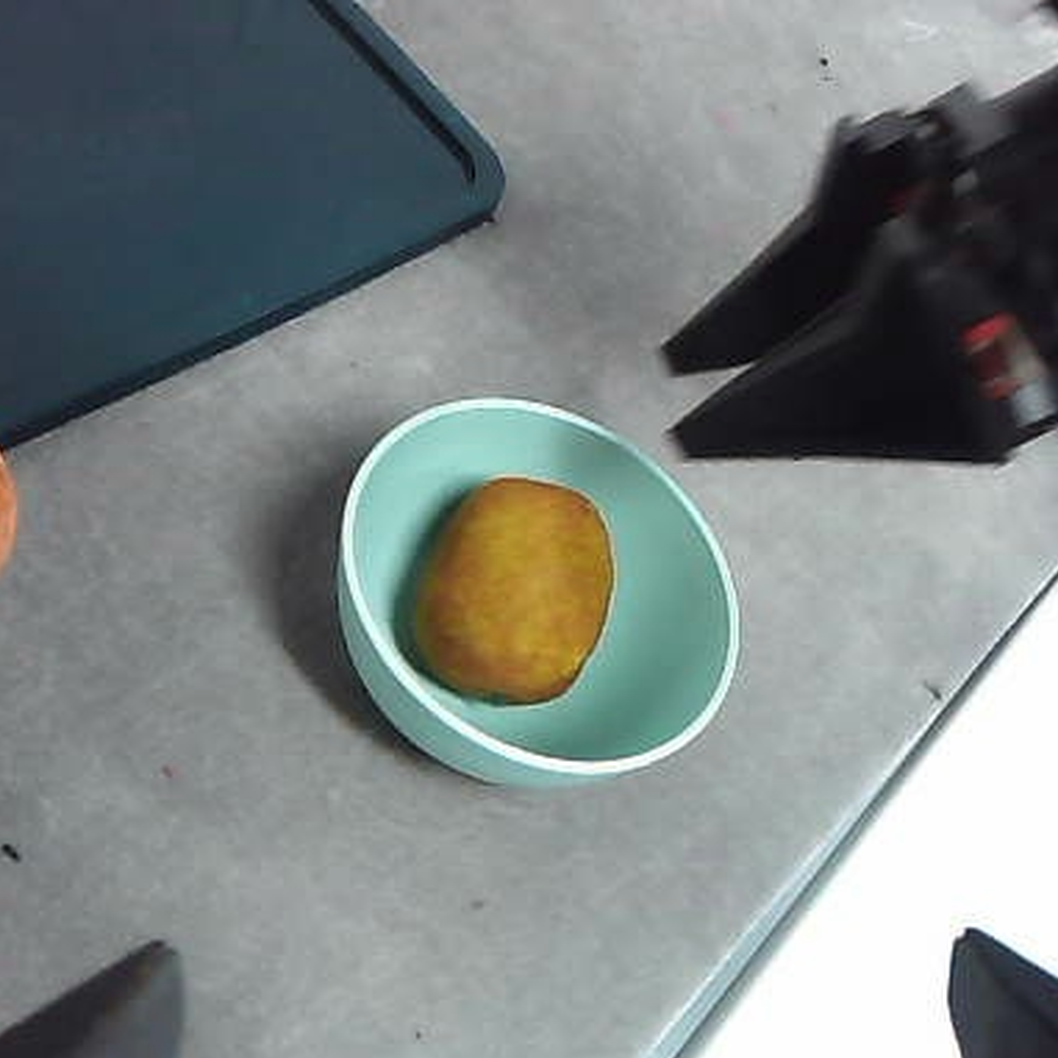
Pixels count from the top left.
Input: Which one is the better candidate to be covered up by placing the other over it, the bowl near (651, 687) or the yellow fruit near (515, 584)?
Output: the yellow fruit
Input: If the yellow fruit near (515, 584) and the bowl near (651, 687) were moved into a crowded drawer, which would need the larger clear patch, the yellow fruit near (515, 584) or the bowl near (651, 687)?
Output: the bowl
